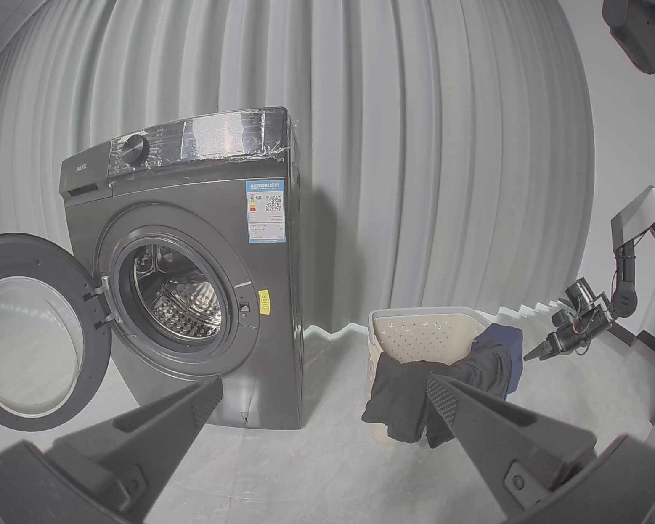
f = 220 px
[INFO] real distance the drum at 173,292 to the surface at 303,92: 95cm
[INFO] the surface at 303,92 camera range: 77cm
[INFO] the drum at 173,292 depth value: 72cm
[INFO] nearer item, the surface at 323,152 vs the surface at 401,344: the surface at 401,344
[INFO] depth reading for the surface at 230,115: 32cm
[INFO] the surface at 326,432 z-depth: 58cm
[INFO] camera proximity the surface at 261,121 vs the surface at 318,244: the surface at 261,121
